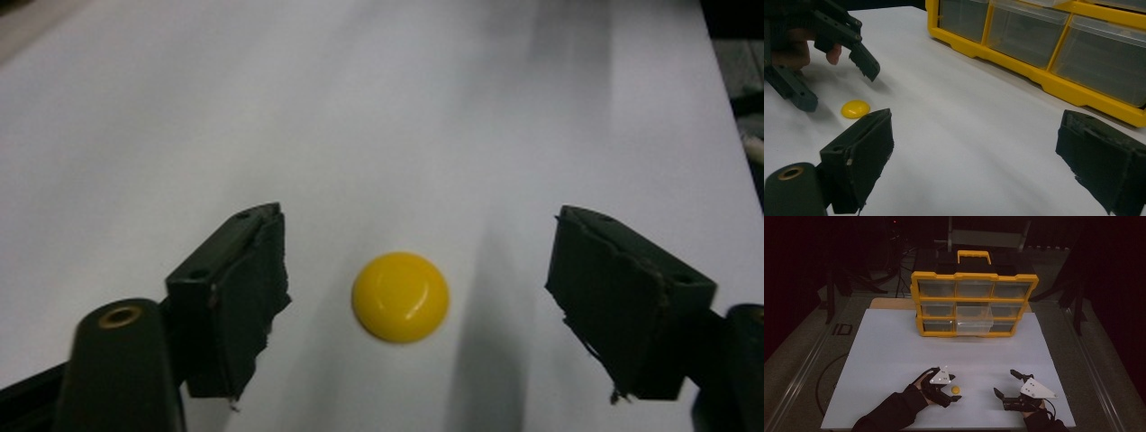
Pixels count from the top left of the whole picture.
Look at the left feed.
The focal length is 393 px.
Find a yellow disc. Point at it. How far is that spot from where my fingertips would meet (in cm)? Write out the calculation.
Where the fingertips would meet: at (415, 242), depth ≈ 11.4 cm
Yellow disc: at (402, 298), depth ≈ 11.7 cm
Forward = object depth - fingertip depth = 11.7 - 11.4 = 0.3 cm
Right of the fingertips ≈ -0.3 cm
Down from the fingertips ≈ 1.7 cm
Distance = sqrt(forward^2 + right^2 + down^2) = sqrt(0.3^2 + (-0.3)^2 + 1.7^2) = 1.8 cm
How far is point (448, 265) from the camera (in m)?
0.131
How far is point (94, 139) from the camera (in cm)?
15.7
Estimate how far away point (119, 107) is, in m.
0.167
